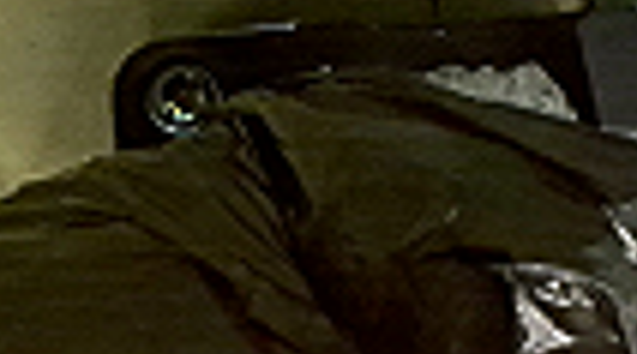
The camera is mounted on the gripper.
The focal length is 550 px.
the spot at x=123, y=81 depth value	16.9 in
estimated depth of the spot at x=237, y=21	28.8 in
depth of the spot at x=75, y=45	27.5 in
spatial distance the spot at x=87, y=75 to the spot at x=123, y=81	12.2 in
